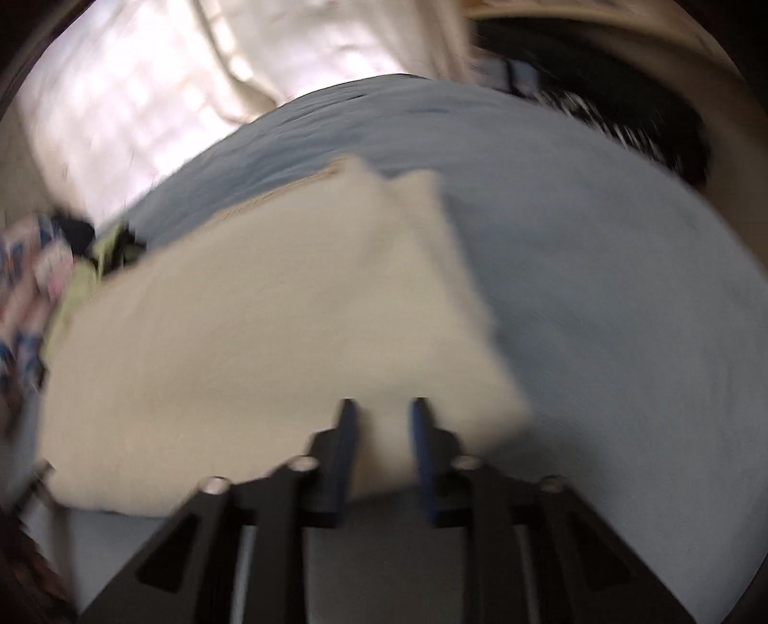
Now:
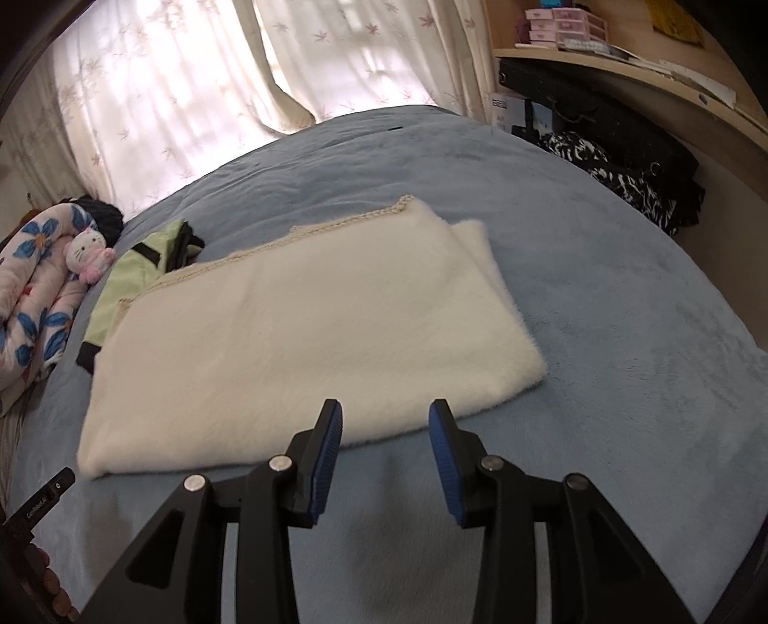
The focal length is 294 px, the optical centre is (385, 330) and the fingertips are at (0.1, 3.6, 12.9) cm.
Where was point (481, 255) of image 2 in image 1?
[426, 213]
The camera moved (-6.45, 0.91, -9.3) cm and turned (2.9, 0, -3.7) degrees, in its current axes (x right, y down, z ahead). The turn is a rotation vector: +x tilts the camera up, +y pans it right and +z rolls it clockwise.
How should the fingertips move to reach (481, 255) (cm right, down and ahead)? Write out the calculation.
In image 1: (426, 213)
Lens distortion: too large to triangulate
Depth ≈ 28.5 cm
Right of the camera ≈ 10.0 cm
Down from the camera ≈ -7.7 cm
Offset = (right, down, depth) - fingertips = (10.0, -7.7, 28.5) - (0.1, 3.6, 12.9) = (9.9, -11.3, 15.6) cm
If I closed now, would that point be between the fingertips? no
